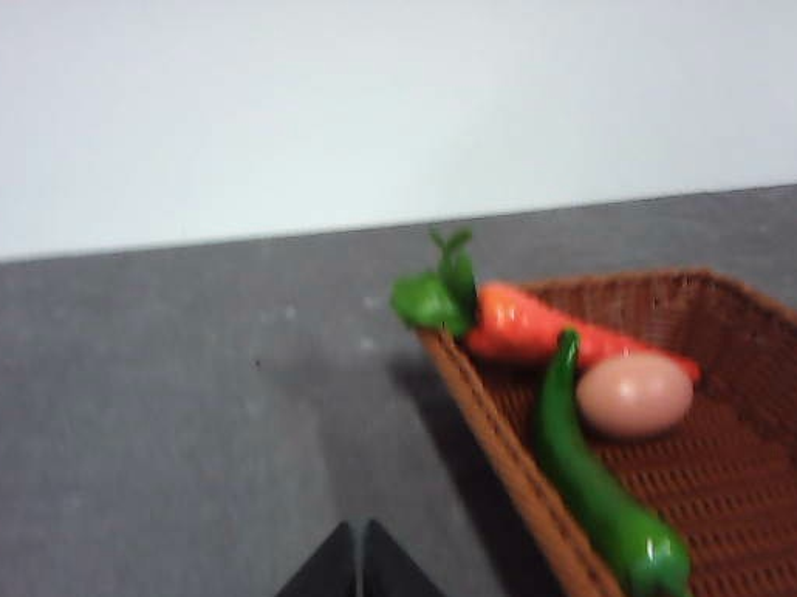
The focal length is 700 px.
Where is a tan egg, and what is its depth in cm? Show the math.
Location: (635, 395)
Opposite edges: (580, 407), (690, 384)
Size in the image = √((690 - 580)² + (407 - 384)²) = 112 px
Real size ≈ 5.6 cm
Distance = focal length · real size / size in the image = 700 · 5.6 / 112 = 35.0 cm
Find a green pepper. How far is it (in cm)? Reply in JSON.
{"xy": [638, 545], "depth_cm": 25.5}
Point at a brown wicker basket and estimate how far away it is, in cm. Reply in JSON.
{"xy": [745, 478], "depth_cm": 34.1}
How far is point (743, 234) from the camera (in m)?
0.689
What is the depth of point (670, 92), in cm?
75.8
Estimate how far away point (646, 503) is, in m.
0.328
